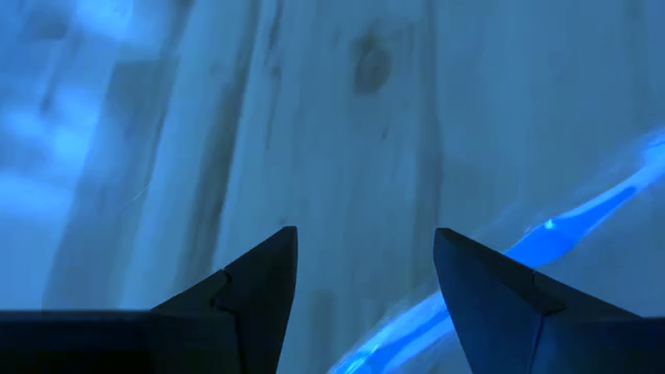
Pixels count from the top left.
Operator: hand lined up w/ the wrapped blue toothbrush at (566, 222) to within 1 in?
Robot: No.
